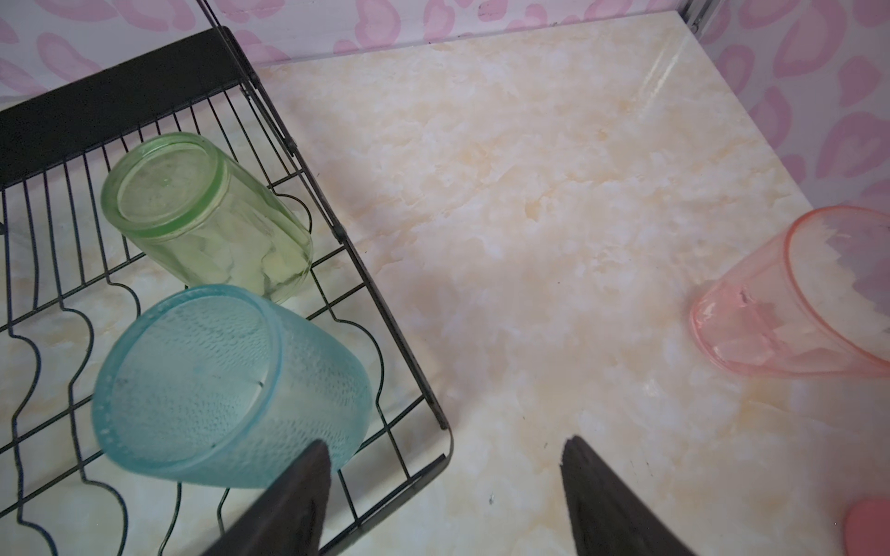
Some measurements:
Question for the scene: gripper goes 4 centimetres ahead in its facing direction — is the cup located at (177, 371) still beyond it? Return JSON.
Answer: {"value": false}
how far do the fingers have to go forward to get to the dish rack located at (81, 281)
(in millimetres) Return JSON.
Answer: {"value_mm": 167}
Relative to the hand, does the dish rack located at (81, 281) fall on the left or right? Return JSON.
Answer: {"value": "left"}
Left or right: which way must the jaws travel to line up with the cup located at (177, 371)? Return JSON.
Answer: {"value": "left"}
